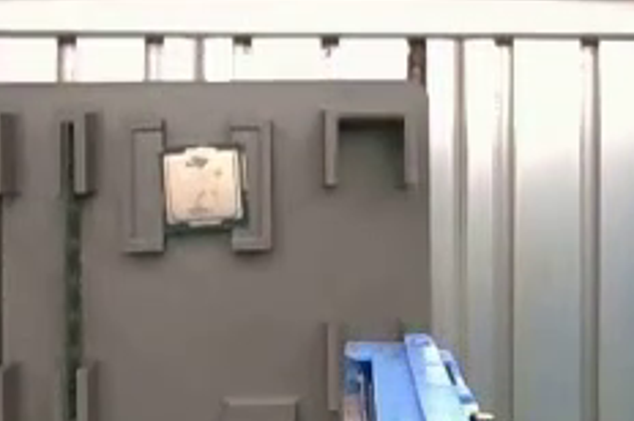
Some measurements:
Before I pick it up, is the small square silver chip seen at (x=206, y=176) wider than 1 cm? Answer yes or no.
yes
Camera-to-small square silver chip seen at (x=206, y=176) range?
approximately 46.9 cm
